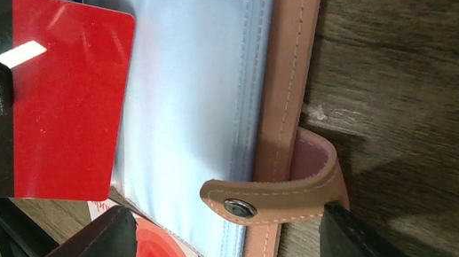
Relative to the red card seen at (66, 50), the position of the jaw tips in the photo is lower.
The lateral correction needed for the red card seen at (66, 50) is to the left.
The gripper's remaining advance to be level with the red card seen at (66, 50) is 4 centimeters.
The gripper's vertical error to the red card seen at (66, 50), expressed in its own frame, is 4 centimeters up.
